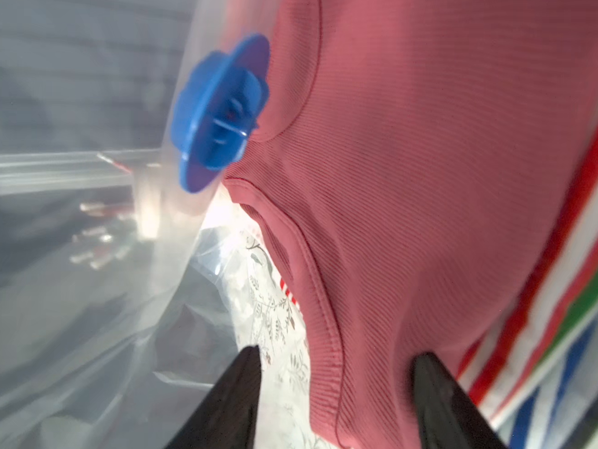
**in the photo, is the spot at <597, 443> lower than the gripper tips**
yes

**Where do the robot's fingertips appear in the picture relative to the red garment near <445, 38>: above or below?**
below

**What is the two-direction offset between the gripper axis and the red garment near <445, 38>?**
right: 32 millimeters, up: 85 millimeters

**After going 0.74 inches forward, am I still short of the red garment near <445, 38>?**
yes

